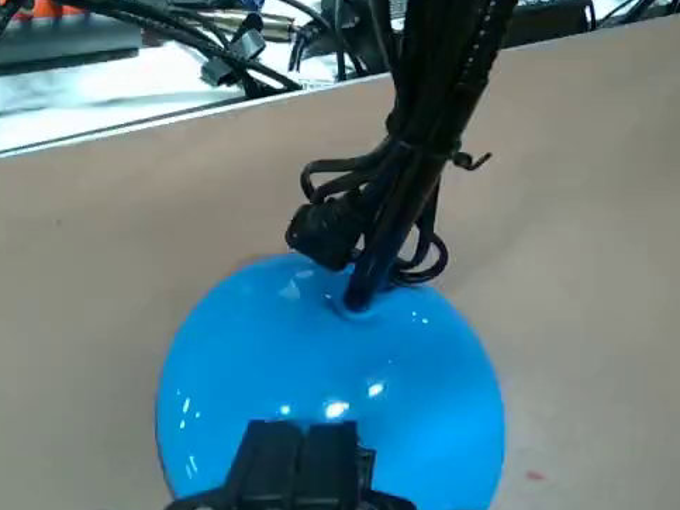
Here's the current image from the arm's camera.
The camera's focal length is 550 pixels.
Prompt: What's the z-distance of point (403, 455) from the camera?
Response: Roughly 20.5 cm from the viewpoint.

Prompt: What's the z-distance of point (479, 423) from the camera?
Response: Roughly 21.9 cm from the viewpoint.

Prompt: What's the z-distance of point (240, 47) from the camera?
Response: Roughly 32.7 cm from the viewpoint.

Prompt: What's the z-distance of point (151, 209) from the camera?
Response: Roughly 25.6 cm from the viewpoint.

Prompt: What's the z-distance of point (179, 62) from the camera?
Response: Roughly 32.7 cm from the viewpoint.

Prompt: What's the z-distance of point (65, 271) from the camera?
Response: Roughly 23.0 cm from the viewpoint.

